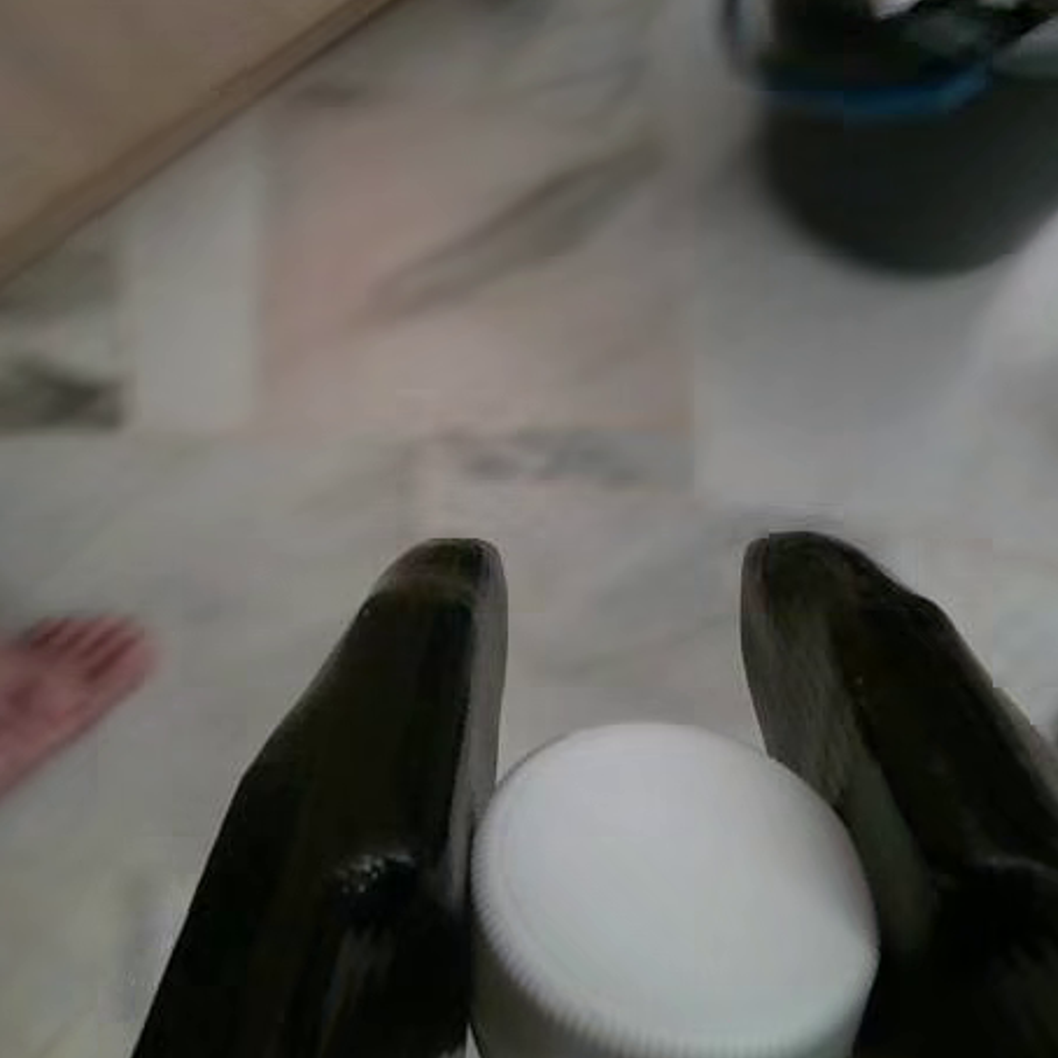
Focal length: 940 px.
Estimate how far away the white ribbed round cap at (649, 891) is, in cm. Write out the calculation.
Physical span ≈ 2.6 cm
Opposite edges: (474, 891), (868, 891)
Span in pixels = 868 - 474 = 394 px
Depth = focal length * physical span / span in pixels = 940 * 2.6 / 394 = 6.2 cm
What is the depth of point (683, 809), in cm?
6.7
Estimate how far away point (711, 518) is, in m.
0.66
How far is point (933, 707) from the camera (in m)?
0.06
